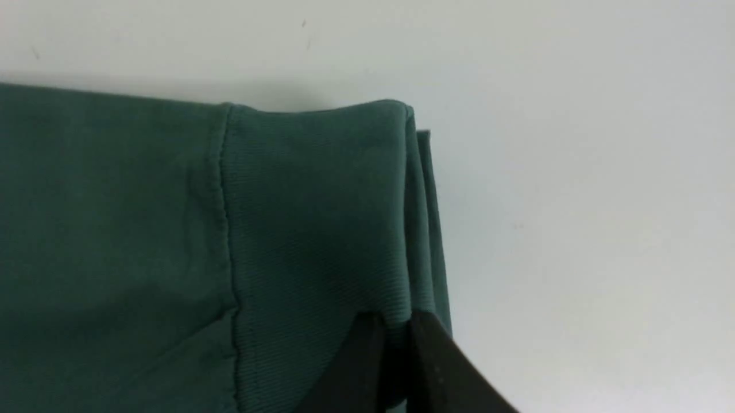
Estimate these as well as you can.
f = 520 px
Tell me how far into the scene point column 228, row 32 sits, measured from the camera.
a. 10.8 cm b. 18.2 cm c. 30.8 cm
b. 18.2 cm

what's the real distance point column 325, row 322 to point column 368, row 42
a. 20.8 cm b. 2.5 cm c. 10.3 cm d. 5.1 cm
c. 10.3 cm

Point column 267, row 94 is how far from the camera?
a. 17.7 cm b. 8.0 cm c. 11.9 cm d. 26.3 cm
a. 17.7 cm

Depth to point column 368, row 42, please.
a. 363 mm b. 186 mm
b. 186 mm

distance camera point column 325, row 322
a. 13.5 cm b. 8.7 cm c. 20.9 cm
a. 13.5 cm

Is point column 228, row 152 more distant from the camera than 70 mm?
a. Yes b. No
a. Yes

